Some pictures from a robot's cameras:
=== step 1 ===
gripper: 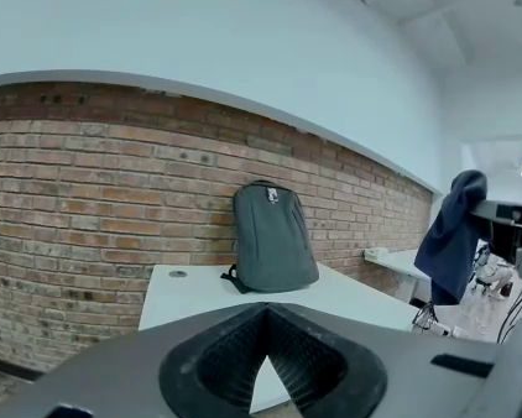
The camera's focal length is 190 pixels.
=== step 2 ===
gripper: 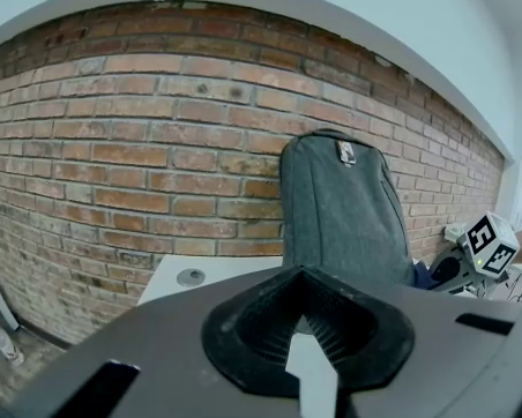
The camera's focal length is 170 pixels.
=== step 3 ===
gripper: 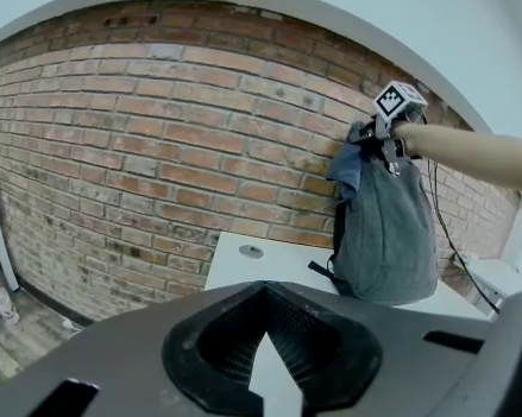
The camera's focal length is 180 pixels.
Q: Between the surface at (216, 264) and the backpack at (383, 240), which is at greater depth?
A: Measured from the camera, the farther of the surface at (216, 264) and the backpack at (383, 240) is the surface at (216, 264).
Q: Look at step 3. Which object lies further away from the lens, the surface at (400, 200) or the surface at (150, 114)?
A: Between the surface at (400, 200) and the surface at (150, 114), the greater distance from the camera belongs to the surface at (150, 114).
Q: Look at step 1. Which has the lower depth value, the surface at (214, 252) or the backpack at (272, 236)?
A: Between the surface at (214, 252) and the backpack at (272, 236), the one that comes first in depth is the backpack at (272, 236).
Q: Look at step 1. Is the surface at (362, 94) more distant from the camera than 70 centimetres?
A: yep
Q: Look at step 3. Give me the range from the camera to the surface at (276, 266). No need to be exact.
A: Along the camera's viewing axis, the surface at (276, 266) is 44 centimetres out.
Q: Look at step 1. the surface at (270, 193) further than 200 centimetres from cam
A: nope
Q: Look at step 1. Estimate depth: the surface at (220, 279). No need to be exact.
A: The surface at (220, 279) is at a depth of 65 centimetres.
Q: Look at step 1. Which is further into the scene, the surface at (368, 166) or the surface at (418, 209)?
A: Depth comparison of the surface at (368, 166) and the surface at (418, 209): the farther is the surface at (418, 209).
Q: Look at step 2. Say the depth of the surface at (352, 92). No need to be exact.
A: Seen from the camera, the surface at (352, 92) lies at a depth of 40 centimetres.
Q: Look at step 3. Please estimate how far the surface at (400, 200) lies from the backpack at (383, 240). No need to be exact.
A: Going straight from the surface at (400, 200) to the backpack at (383, 240) covers 14 centimetres.
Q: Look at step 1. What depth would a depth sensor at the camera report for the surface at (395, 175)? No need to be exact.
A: The depth of the surface at (395, 175) is 133 centimetres.
